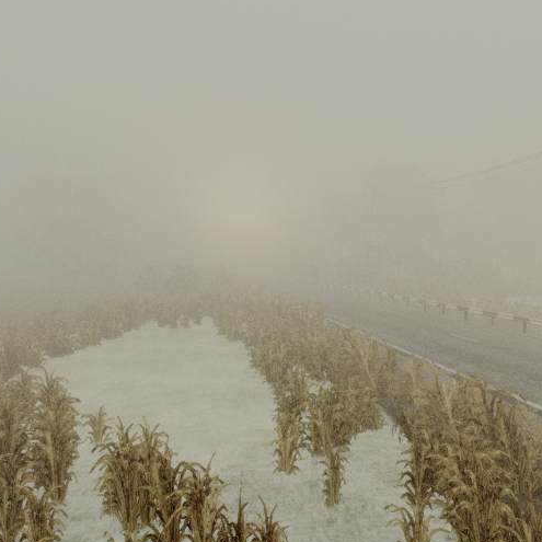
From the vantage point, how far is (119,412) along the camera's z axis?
12.5 metres

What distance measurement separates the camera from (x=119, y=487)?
612 cm

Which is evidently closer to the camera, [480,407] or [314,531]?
[314,531]

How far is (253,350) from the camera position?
45.3 feet

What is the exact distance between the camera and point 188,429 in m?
10.8

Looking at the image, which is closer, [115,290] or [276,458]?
[276,458]

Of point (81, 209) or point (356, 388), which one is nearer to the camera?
point (356, 388)

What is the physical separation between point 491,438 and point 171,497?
614cm

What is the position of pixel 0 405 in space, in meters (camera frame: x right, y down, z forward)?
(-6.32, 3.22, 8.61)

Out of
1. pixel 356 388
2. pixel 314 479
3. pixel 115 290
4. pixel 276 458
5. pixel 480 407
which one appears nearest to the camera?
pixel 480 407

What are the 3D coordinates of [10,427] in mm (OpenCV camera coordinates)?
(-5765, 3530, 8090)

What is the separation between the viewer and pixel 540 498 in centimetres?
579

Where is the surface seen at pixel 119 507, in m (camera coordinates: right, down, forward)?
(-2.73, 4.33, 6.34)

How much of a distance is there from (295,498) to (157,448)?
305cm

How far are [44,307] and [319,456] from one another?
34375 mm

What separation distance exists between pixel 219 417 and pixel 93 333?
11.8 metres

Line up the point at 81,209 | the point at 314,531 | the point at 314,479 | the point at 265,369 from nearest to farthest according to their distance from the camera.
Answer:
1. the point at 314,531
2. the point at 314,479
3. the point at 265,369
4. the point at 81,209

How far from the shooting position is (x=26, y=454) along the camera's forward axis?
805cm
